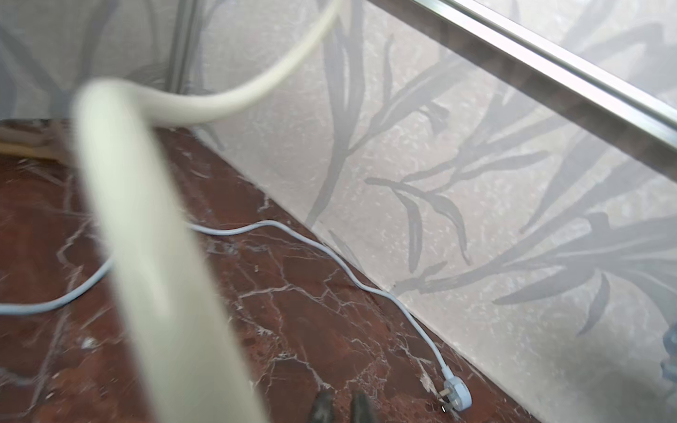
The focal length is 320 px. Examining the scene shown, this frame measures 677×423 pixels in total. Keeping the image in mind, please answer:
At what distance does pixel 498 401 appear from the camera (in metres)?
0.467

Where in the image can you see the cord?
(152,256)

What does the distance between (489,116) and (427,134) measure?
90 millimetres

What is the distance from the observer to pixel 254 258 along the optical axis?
1.537 ft

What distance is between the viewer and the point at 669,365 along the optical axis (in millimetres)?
268

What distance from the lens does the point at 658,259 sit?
0.408m

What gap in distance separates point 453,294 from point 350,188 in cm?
24.8

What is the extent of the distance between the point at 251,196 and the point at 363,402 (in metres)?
0.535

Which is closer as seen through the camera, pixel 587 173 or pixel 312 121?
pixel 587 173

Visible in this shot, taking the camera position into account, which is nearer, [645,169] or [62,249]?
[62,249]

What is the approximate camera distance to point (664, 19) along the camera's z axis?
36.2 centimetres

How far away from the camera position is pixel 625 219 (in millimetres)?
414

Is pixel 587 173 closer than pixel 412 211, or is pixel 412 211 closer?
pixel 587 173

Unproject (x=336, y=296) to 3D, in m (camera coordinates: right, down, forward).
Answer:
(-0.003, 0.123, 0.486)

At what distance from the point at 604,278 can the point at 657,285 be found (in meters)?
0.056

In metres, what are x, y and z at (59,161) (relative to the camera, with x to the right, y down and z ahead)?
(-0.378, -0.063, 0.433)

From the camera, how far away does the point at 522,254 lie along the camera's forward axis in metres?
0.478

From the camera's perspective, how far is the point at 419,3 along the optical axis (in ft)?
1.413
